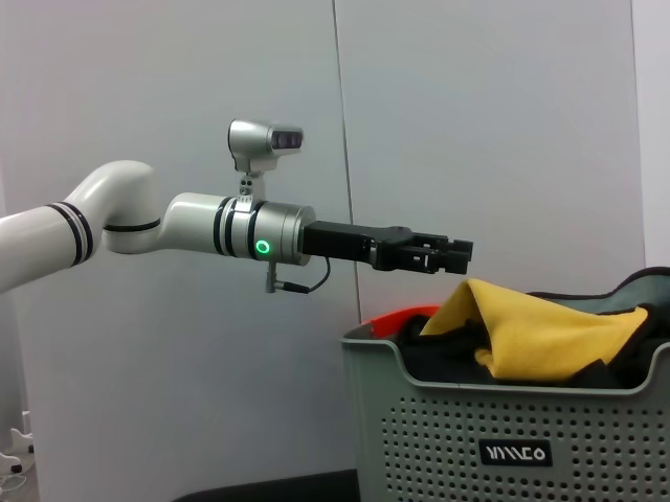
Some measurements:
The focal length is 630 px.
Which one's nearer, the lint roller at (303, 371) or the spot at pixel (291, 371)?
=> Lint roller not found.
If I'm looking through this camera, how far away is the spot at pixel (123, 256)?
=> Around 77.2cm.
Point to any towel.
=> (539, 329)
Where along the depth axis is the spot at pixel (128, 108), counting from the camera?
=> Around 77.3cm.
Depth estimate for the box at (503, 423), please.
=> Around 53.6cm.
